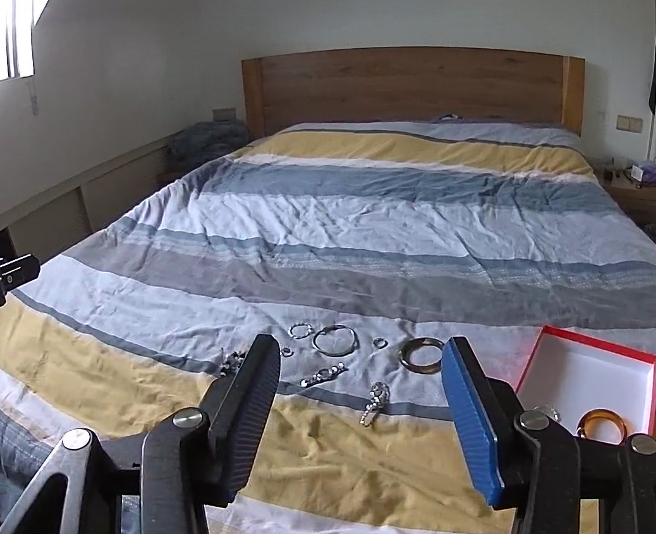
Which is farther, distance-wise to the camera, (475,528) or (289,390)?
(289,390)

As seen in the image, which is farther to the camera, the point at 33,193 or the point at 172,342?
the point at 33,193

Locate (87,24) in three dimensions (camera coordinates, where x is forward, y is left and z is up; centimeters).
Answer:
(134.6, 120.3, 113.3)

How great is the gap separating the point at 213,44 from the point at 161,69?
1.166ft

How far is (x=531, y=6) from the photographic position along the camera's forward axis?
1.448 meters

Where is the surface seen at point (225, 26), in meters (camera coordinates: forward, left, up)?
(1.940, 0.638, 1.406)

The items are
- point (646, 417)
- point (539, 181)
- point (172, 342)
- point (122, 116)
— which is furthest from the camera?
point (122, 116)

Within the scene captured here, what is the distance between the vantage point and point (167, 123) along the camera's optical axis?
2.086m

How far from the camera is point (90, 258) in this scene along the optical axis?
928 mm

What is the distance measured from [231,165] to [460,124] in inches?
41.97

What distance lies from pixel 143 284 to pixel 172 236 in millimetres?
261

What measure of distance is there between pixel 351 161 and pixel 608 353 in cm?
126.1

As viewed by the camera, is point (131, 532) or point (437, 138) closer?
point (131, 532)

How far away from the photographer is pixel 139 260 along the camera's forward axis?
0.924 metres

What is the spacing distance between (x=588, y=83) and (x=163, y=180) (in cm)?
242.5

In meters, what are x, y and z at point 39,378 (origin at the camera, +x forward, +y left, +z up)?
(0.554, 0.537, -0.211)

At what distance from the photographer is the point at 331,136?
5.534 ft

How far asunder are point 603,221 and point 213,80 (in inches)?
86.16

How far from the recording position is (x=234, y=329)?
67.5cm

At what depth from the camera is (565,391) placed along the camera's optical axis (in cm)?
46.6

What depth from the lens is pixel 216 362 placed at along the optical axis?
23.66 inches

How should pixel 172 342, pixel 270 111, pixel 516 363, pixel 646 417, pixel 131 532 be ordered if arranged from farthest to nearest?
pixel 270 111 > pixel 172 342 > pixel 516 363 > pixel 646 417 > pixel 131 532

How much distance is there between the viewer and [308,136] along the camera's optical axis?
171.7 centimetres
